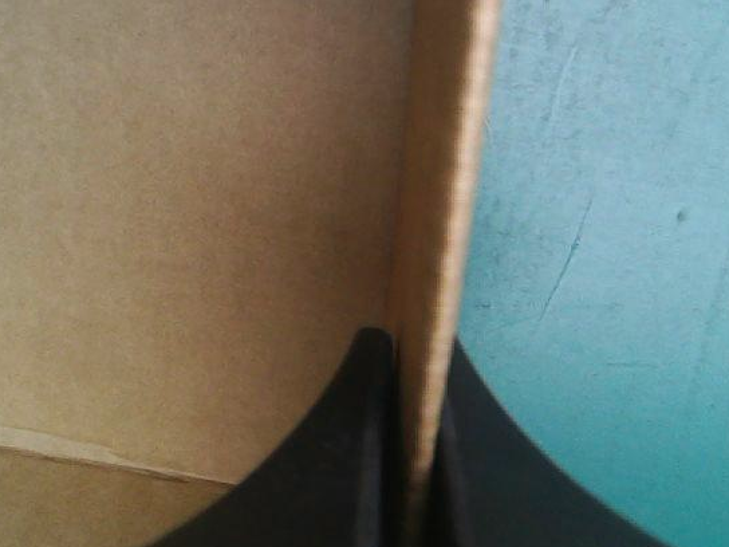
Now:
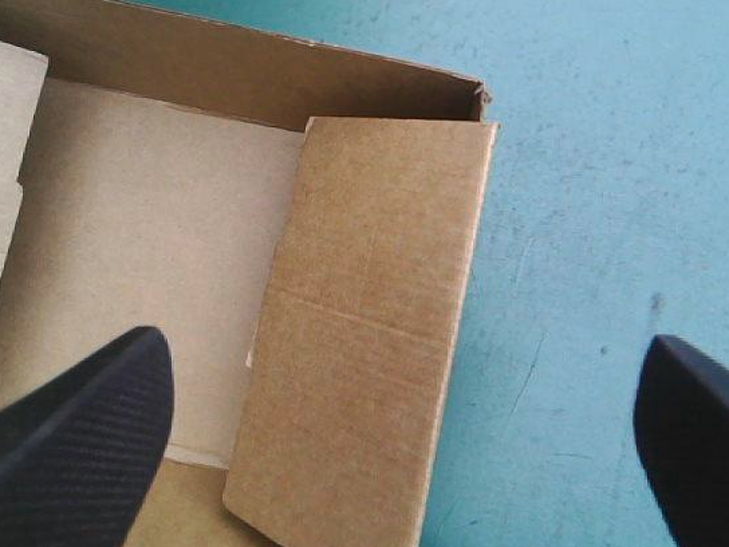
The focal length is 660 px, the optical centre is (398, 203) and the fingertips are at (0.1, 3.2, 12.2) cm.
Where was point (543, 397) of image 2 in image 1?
[589, 289]
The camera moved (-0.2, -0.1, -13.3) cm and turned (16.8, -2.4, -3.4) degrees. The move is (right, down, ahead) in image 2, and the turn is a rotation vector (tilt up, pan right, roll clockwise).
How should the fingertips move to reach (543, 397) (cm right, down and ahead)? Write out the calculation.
In image 1: (589, 289)
Lens distortion: small
With the camera's turn undone = (589, 289) rotated by (-16.8, 2.4, 3.4) degrees = (626, 517)
Parallax in y = 517 - 397 = 120 px
Pixels from centre = 517 - 203 = 314 px
Depth = (focal length · move down - pixels from centre · move ahead) / parallax = (660 · (-0.1) - 314 · (-13.3)) / 120 = (-66 - (-4176.2)) / 120 = 4110.2 / 120 = 34.3 cm
Right of the camera = (x - centre x) · depth / focal length = (543 - 398) · 34.3 / 660 = 7.5 cm
Down from the camera = (y - centre y) · depth / focal length = (397 - 203) · 34.3 / 660 = 10.1 cm
Offset = (right, down, depth) - fingertips = (7.5, 10.1, 34.3) - (0.1, 3.2, 12.2) = (7.4, 6.9, 22.1) cm
Would closing now pinch that exact spot? no
